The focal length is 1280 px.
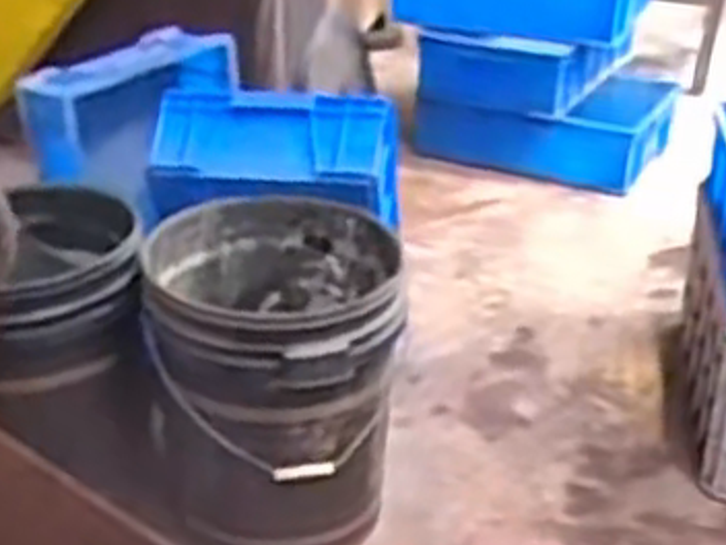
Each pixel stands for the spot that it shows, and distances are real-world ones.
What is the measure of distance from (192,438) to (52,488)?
1473 mm

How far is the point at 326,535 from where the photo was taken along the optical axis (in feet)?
6.354

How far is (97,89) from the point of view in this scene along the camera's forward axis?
2.166 m

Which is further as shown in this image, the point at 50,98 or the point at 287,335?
the point at 50,98

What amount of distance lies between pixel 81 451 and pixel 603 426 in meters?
0.991

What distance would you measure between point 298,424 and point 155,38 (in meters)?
0.961

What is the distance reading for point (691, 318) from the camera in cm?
250.0

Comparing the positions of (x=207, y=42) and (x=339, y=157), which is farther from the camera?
(x=207, y=42)

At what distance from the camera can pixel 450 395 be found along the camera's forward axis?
7.783 feet

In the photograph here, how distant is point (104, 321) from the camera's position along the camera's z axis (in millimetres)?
1753

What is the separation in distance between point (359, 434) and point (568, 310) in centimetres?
103.6

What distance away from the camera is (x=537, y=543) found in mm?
1974

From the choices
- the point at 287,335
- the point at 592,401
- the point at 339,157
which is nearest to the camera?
the point at 287,335

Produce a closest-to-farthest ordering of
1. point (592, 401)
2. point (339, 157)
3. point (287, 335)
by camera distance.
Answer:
point (287, 335), point (339, 157), point (592, 401)

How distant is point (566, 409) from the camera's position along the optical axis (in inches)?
93.96

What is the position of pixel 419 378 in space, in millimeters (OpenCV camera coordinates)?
(105, 198, 2384)

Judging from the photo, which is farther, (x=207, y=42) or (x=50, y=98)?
(x=207, y=42)

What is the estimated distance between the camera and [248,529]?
1.917m

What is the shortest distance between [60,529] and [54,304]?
131.1 cm

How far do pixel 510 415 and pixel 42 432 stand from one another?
90.3 cm

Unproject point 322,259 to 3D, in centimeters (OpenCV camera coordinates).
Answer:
(-6.5, -2.1, 204.4)

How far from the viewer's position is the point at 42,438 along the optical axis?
5.981ft

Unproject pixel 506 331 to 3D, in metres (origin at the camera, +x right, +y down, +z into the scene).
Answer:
(0.287, 0.119, 2.587)
